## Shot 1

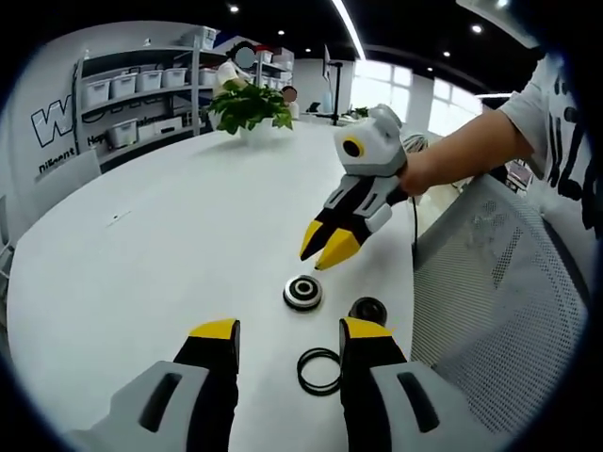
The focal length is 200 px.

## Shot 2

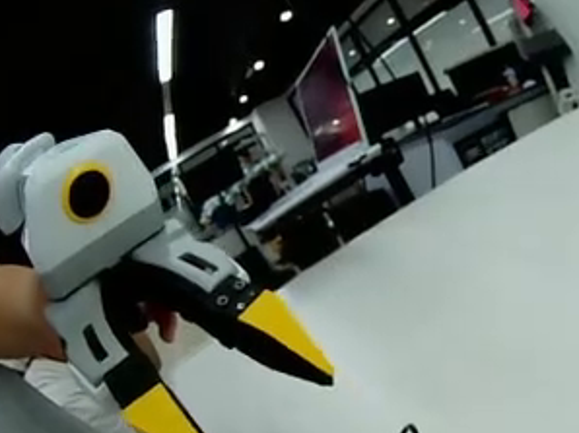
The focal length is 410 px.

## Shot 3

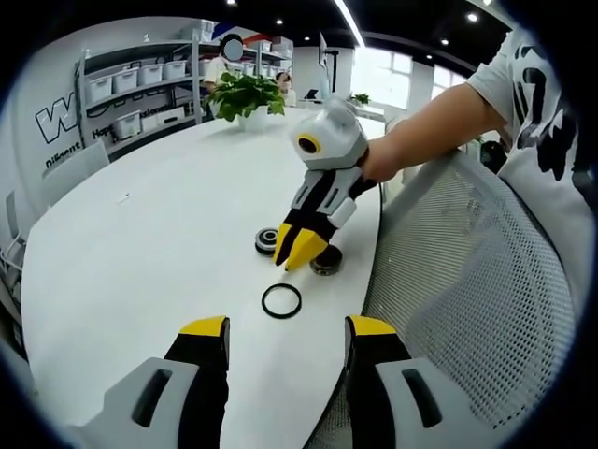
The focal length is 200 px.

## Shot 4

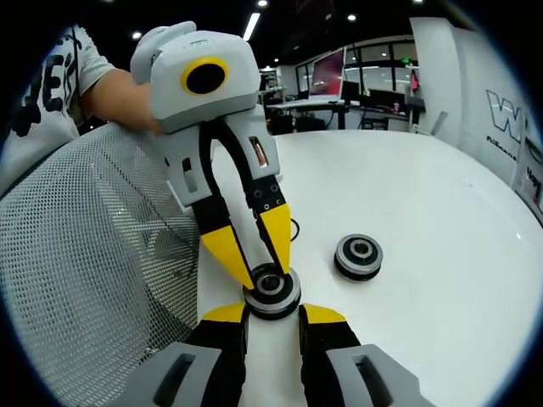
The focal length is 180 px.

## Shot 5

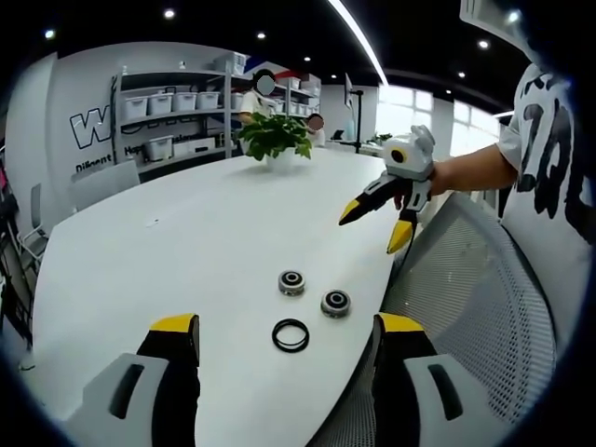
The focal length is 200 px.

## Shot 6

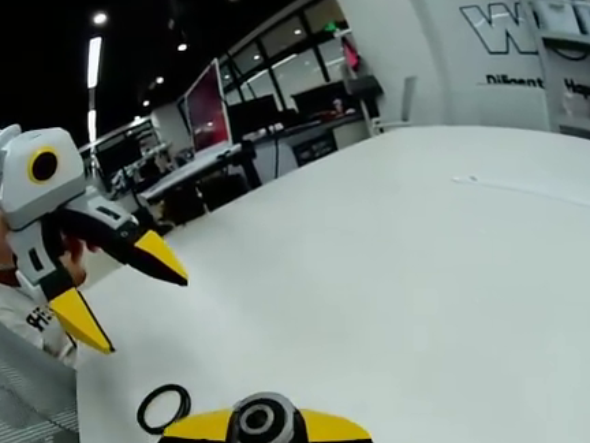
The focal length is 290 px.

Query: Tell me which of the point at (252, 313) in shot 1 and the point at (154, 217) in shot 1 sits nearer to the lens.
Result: point at (252, 313) in shot 1
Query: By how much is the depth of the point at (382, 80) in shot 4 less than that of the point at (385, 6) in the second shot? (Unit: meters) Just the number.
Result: 1.571
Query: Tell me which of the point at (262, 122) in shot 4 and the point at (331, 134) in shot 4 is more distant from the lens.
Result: point at (331, 134) in shot 4
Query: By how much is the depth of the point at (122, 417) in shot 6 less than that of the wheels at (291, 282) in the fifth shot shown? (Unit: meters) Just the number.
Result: 0.130
